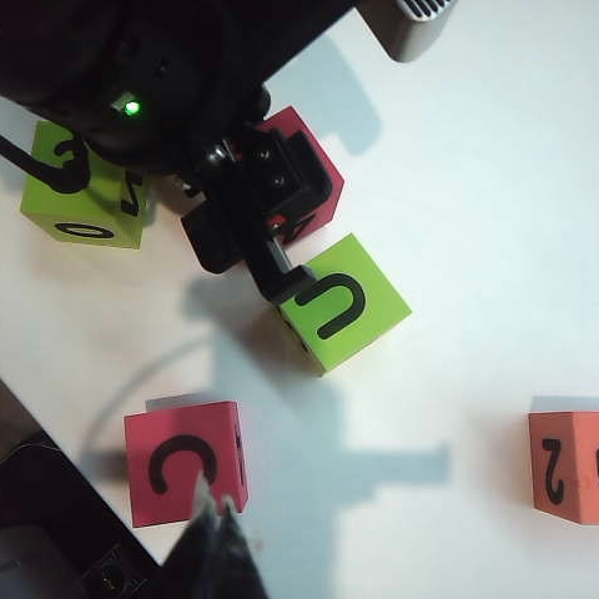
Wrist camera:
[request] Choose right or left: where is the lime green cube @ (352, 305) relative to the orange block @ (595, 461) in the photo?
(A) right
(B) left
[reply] B
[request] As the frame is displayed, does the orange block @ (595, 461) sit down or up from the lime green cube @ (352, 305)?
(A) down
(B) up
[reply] A
